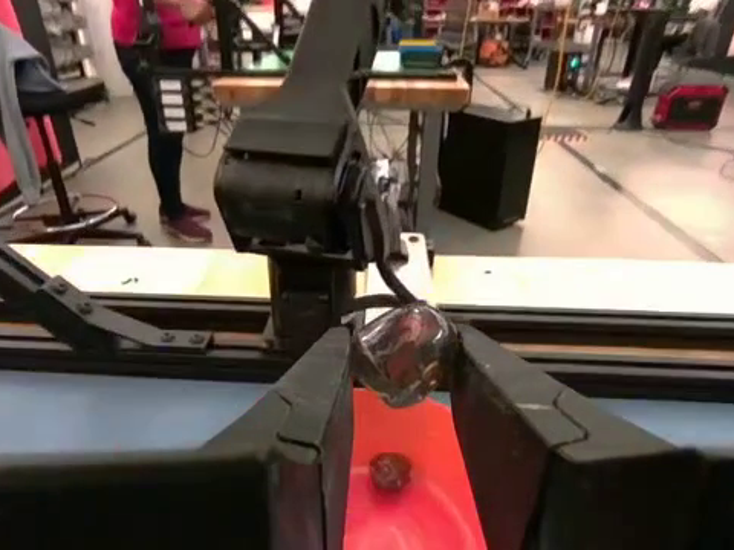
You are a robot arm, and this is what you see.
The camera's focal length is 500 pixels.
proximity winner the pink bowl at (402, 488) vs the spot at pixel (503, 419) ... The spot at pixel (503, 419).
